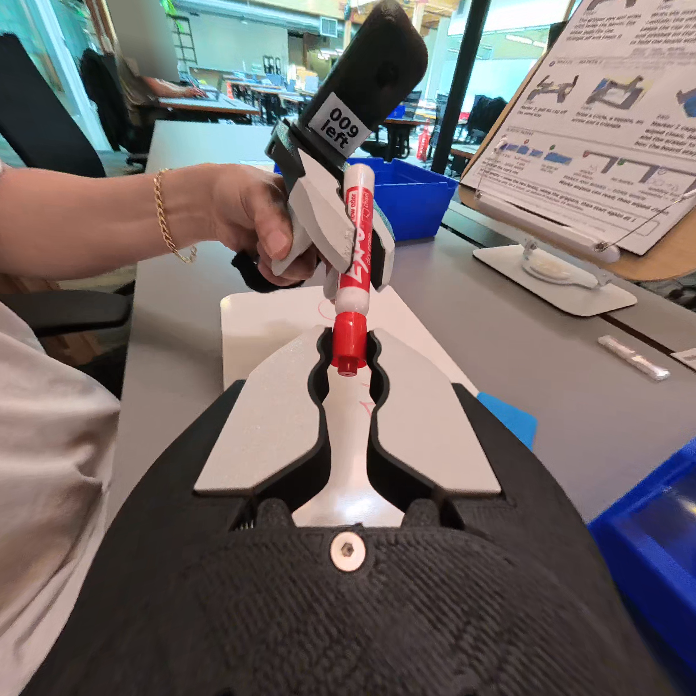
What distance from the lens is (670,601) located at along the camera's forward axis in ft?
0.454

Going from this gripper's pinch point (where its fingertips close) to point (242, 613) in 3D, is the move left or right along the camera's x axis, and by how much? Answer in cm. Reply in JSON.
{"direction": "left", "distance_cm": 1.6}

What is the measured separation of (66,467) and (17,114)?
1.403m

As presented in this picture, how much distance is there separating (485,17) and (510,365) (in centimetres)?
98.1

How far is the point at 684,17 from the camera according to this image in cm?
31.4

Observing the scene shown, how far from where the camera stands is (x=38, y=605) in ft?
0.640

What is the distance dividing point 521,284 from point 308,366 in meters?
0.477

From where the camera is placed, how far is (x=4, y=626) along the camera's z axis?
0.184 meters

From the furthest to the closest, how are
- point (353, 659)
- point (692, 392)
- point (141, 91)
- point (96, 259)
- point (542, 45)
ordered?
point (542, 45) > point (141, 91) > point (692, 392) > point (96, 259) > point (353, 659)

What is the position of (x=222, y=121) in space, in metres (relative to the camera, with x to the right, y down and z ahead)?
(-1.150, -2.074, 2.680)

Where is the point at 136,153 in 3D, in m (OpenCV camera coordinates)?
(-2.136, -1.968, 2.949)

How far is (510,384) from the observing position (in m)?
0.298

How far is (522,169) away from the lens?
0.419 meters

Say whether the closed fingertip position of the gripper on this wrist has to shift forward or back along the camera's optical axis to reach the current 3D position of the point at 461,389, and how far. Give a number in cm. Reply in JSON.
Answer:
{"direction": "back", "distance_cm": 5.3}

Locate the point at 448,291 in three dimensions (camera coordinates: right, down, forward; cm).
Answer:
(15.0, -8.3, 43.4)

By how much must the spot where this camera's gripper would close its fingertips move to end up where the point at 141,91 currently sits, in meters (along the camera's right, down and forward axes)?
(-1.774, -2.192, 2.360)

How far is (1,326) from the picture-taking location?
0.223 meters

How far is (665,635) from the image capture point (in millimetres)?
148

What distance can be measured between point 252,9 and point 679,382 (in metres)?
7.313

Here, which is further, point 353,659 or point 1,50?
point 1,50

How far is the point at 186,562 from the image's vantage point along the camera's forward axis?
4.9cm

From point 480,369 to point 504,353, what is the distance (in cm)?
4.9

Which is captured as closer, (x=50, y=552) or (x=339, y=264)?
(x=339, y=264)

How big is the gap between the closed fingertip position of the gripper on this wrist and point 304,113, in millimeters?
178

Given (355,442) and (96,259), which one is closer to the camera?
(355,442)

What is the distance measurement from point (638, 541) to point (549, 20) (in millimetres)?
7434

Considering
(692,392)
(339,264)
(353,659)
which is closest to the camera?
(353,659)
